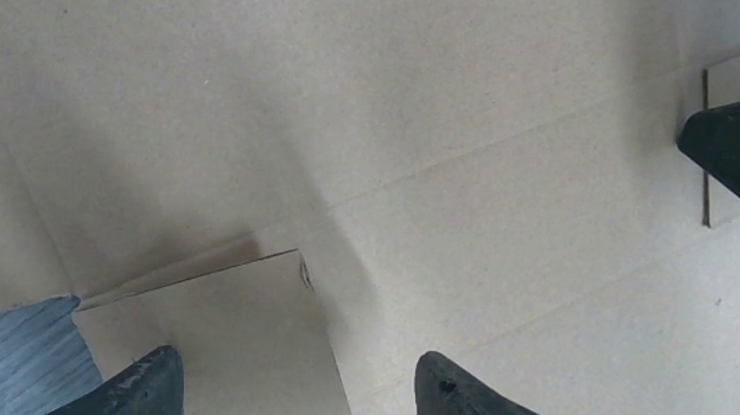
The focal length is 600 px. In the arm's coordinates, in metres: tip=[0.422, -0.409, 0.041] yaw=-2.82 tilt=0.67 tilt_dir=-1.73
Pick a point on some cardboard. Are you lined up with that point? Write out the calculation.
Cardboard: pixel (739, 78)
Going straight down, the gripper lands at: (276, 335)
Error right in the image ≈ 0.151 m
Error up in the image ≈ 0.069 m
Image right, in the arm's axes = (cos(yaw), sin(yaw)) = (cos(-2.82), sin(-2.82)) = (-0.949, -0.316)
Image up, in the arm's axes = (-sin(yaw), cos(yaw)) = (0.316, -0.949)
Move = error right × image right + error up × image up = 0.151 × (-0.949, -0.316) + 0.069 × (0.316, -0.949) = (-0.121, -0.113) m
Target = tip + move = (0.422, -0.409) + (-0.121, -0.113) = (0.301, -0.522) m
Distance to move = √((-0.121)² + (-0.113)²) = 0.166 m
Lined up (within 0.02 m)? 0.166 ≥ 0.02, so no
